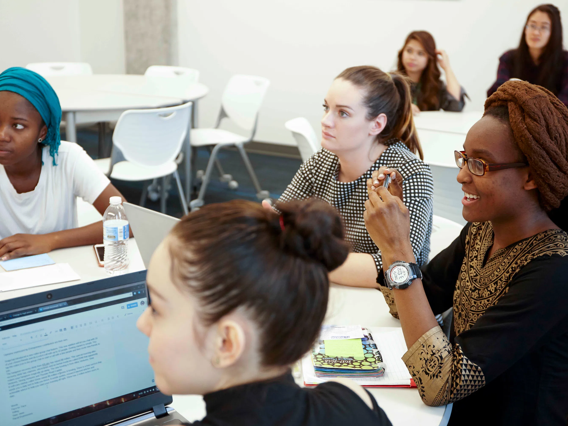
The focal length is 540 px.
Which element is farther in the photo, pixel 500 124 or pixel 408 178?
pixel 408 178

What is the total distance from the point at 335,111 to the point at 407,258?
2.56ft

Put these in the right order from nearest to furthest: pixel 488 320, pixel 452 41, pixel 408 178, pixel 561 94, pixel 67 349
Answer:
pixel 67 349, pixel 488 320, pixel 408 178, pixel 561 94, pixel 452 41

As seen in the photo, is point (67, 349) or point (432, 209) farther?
point (432, 209)

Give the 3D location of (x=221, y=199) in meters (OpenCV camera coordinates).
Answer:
(-0.51, -0.11, 4.37)

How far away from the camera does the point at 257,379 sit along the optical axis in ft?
2.17

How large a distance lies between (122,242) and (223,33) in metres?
4.69

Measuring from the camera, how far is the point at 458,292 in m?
1.30

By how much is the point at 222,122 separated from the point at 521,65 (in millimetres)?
3352

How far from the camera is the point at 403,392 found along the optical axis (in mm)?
1075

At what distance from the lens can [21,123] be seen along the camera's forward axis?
1691mm

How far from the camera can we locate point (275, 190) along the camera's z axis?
4.72 metres

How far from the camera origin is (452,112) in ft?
12.7

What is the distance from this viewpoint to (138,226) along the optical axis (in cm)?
159

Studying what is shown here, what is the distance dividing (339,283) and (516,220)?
55 centimetres

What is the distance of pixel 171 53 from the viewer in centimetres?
591

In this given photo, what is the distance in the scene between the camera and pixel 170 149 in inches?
133

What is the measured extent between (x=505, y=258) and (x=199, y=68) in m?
5.40

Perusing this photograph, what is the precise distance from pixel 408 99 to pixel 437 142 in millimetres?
1094

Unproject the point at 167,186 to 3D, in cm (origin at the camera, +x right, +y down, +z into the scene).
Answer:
(-87, -20, 404)

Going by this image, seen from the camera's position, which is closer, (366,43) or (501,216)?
(501,216)

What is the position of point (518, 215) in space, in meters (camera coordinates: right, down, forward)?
(0.49, 0.00, 1.13)

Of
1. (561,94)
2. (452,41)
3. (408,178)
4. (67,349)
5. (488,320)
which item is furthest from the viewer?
(452,41)
